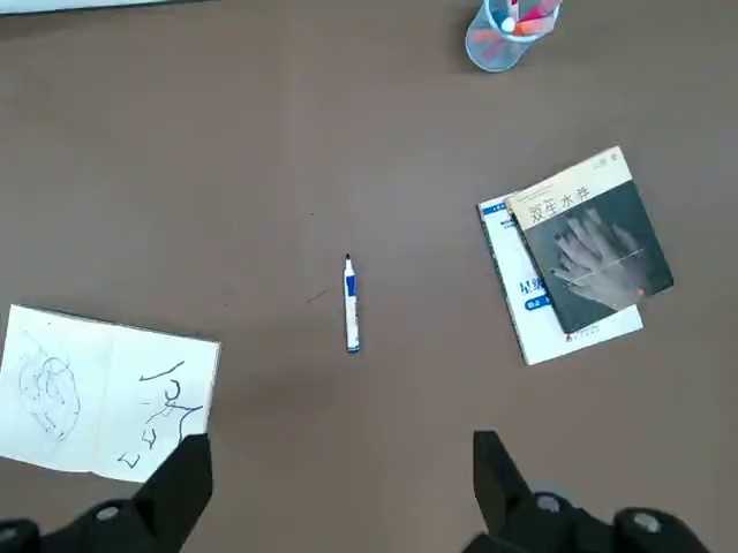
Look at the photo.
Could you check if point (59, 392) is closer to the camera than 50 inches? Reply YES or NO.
YES

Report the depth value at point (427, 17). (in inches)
I'd estimate 24.1 inches.

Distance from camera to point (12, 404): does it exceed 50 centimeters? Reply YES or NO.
YES

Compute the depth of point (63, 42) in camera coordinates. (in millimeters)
That's 603 millimeters.

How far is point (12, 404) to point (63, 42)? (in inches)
It's about 19.9 inches.

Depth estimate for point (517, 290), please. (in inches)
The depth is 24.5 inches.

